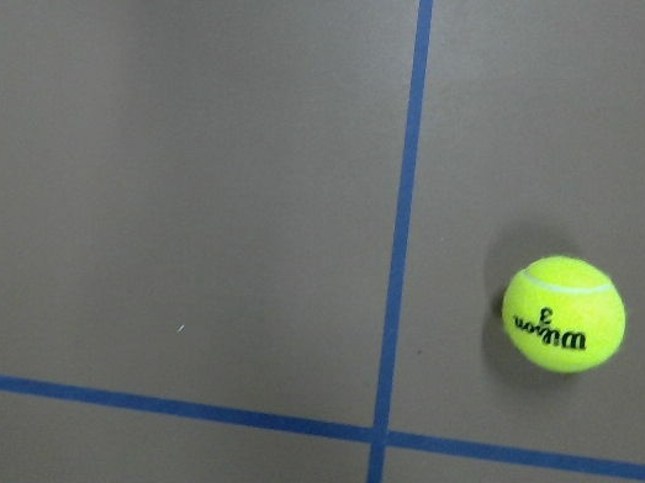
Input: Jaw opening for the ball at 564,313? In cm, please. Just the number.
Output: 6.9
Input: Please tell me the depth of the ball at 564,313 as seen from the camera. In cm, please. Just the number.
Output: 33.6
